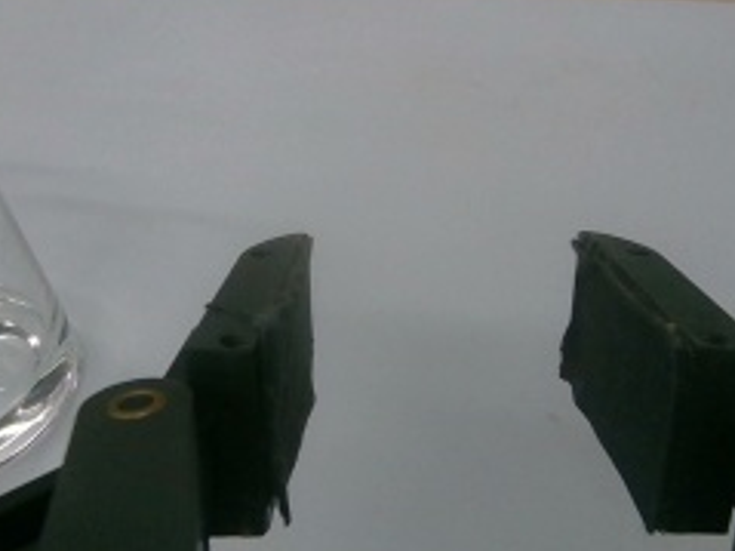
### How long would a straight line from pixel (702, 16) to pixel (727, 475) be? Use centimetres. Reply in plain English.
31.4 cm

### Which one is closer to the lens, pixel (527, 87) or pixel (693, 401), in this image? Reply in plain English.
Pixel (693, 401) sits closer.

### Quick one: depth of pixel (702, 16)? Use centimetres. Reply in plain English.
31.8 cm or so.

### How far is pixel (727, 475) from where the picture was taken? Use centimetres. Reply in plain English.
About 7.3 cm.

